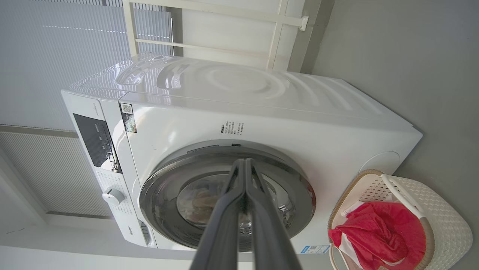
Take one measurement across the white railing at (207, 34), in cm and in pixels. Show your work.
Physical size ≈ 83.4 cm
Endpoints: (127, 34), (280, 34)
Size in the image = 280 - 127 = 153 px
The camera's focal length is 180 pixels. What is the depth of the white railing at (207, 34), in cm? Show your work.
Distance = focal length · physical size / size in the image = 180 · 83.4 / 153 = 98.1 cm
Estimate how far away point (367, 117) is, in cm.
43.9
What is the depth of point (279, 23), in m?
0.996
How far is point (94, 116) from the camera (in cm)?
39.1
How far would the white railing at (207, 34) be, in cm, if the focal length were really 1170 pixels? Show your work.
Distance = focal length · physical size / size in the image = 1170 · 83.4 / 153 = 637.8 cm
